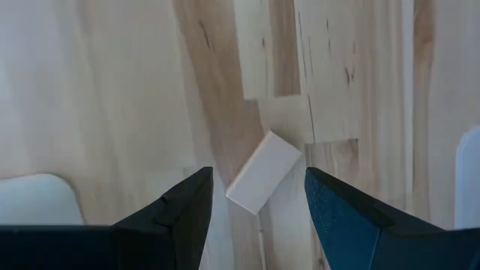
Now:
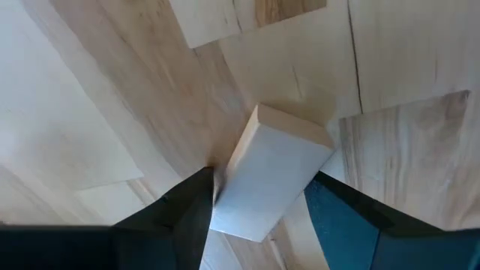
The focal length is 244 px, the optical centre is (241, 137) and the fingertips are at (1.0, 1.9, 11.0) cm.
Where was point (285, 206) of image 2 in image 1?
[272, 189]
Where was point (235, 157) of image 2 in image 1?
[254, 154]
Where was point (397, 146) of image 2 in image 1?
[332, 164]
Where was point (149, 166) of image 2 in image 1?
[202, 159]
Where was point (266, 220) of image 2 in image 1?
[260, 198]
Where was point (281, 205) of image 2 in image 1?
[270, 188]
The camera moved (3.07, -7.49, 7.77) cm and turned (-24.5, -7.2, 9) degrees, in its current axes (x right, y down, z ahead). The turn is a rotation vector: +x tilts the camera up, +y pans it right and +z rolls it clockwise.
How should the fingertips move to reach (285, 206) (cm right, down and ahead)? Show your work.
Same point in image 1: (272, 189)
Lens distortion: small
With the camera's turn undone = (272, 189) rotated by (24.5, 7.2, -9) degrees = (304, 75)
Disparity in y = 75 - 206 = -131 px
Pixels from centre = 75 - 137 = -62 px
Depth = (focal length * move down - pixels from centre * move ahead) / disparity = (244 * (-7.49) - (-62) * 7.77) / (-131) = (-1827.56 - (-481.74)) / (-131) = -1345.82 / (-131) = 10.3 cm
Right of the camera = (x - centre x) * depth / focal length = (285 - 241) * 10.3 / 244 = 1.9 cm
Down from the camera = (y - centre y) * depth / focal length = (206 - 137) * 10.3 / 244 = 2.9 cm
From the fingertips = (right, down, depth) - fingertips = (1.9, 2.9, 10.3) - (1.0, 1.9, 11.0) = (0.9, 1.0, -0.7) cm
Between the fingers? yes
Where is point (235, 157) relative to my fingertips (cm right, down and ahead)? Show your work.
Same point in image 1: (254, 154)
Lens distortion: small
With the camera's turn undone = (254, 154) rotated by (24.5, 7.2, -9) degrees = (281, 40)
Disparity in y = 40 - 157 = -117 px
Pixels from centre = 40 - 137 = -97 px
Depth = (focal length * move down - pixels from centre * move ahead) / disparity = (244 * (-7.49) - (-97) * 7.77) / (-117) = (-1827.56 - (-753.69)) / (-117) = -1073.87 / (-117) = 9.2 cm
Right of the camera = (x - centre x) * depth / focal length = (235 - 241) * 9.2 / 244 = -0.2 cm
Down from the camera = (y - centre y) * depth / focal length = (157 - 137) * 9.2 / 244 = 0.8 cm
From the fingertips = (right, down, depth) - fingertips = (-0.2, 0.8, 9.2) - (1.0, 1.9, 11.0) = (-1.2, -1.1, -1.8) cm
Between the fingers? maybe
